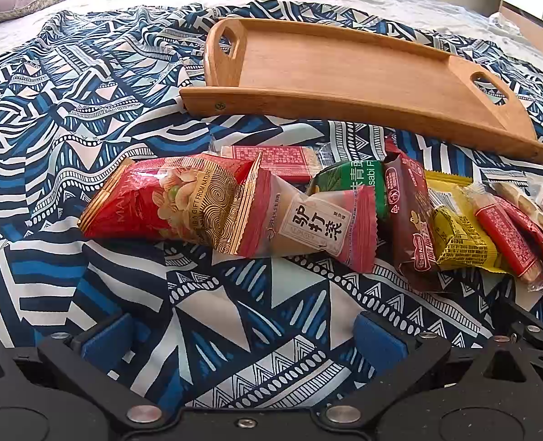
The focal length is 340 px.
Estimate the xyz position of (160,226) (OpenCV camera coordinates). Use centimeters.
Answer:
(-5.1, 0.3, 15.1)

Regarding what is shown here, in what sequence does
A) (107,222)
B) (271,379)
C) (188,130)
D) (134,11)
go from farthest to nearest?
(134,11) > (188,130) > (107,222) > (271,379)

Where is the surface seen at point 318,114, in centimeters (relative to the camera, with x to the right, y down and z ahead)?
(3.7, -8.3, 25.5)

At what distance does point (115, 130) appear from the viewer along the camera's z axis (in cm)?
24.0

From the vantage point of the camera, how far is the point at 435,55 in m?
0.432

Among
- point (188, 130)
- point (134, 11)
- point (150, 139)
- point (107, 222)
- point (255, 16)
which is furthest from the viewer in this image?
point (134, 11)

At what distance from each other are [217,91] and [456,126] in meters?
0.206

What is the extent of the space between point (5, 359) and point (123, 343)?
63 mm

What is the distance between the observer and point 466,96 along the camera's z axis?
0.353 m

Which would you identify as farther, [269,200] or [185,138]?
[185,138]

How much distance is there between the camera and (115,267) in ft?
0.490

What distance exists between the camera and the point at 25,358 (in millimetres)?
69

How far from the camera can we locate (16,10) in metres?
0.767

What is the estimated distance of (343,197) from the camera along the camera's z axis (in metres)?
0.168

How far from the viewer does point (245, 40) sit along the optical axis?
383mm

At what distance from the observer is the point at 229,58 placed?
303 mm

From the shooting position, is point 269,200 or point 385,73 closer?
point 269,200

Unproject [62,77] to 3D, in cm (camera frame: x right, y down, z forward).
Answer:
(-24.5, -17.5, 32.4)

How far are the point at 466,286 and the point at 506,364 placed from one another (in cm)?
10.5

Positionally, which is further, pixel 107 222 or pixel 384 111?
pixel 384 111

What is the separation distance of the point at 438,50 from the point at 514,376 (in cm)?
51.0

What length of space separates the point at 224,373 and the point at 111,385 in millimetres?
71

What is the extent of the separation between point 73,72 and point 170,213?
1.047ft
